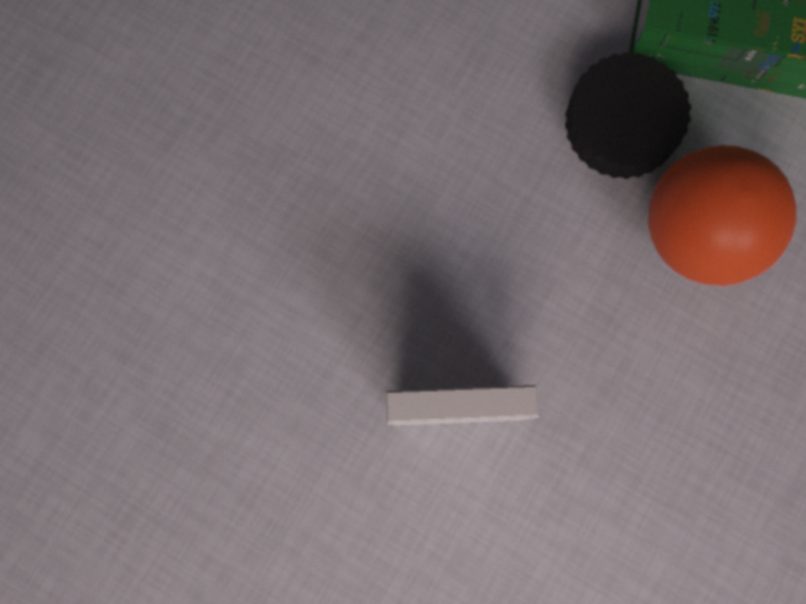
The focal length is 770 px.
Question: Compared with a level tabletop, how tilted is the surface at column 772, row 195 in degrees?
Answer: 21°

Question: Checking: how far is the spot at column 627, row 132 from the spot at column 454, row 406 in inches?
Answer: 6 inches

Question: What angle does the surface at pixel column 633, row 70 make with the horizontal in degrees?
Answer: 0°

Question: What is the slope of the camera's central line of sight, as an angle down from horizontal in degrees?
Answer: 80°

